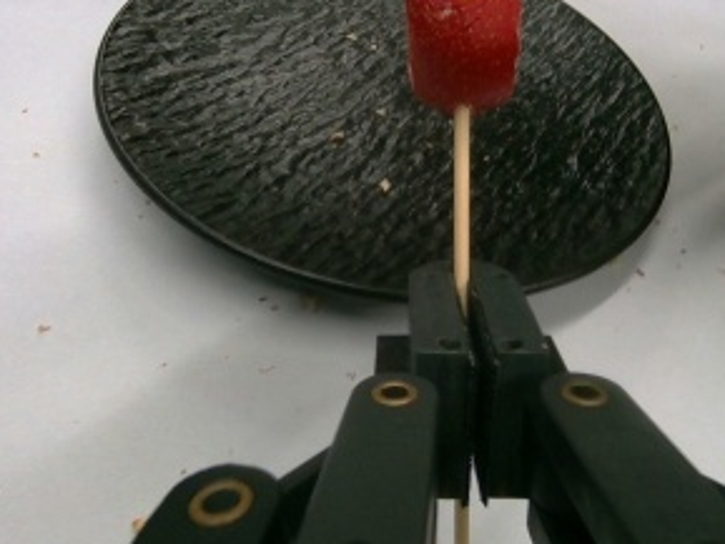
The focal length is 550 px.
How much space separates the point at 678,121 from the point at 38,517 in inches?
11.04

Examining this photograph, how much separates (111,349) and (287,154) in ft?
0.270

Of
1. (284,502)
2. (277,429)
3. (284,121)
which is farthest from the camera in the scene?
(284,121)

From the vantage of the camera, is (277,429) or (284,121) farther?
(284,121)

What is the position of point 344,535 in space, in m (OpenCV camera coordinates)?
(-0.002, 0.024, 0.049)

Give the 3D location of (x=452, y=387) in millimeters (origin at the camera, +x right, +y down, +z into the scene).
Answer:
(13, 17, 77)

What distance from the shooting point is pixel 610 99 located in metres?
0.217

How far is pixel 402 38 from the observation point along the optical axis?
0.240m

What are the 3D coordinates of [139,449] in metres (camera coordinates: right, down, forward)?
(-0.054, 0.043, 0.136)

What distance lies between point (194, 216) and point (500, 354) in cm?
10.4

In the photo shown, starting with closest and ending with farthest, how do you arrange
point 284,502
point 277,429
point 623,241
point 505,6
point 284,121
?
point 284,502 < point 505,6 < point 277,429 < point 623,241 < point 284,121

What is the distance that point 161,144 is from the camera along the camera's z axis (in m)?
0.171

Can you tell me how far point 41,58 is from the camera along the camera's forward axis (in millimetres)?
219

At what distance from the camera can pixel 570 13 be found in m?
0.247

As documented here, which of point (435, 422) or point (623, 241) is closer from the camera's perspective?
point (435, 422)

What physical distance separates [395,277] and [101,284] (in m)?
0.085

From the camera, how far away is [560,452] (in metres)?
0.062

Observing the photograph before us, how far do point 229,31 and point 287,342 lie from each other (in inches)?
5.34

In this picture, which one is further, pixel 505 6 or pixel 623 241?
pixel 623 241

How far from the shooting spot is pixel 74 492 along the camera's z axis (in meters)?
0.129

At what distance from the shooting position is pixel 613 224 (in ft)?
0.560

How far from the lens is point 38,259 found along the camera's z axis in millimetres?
165
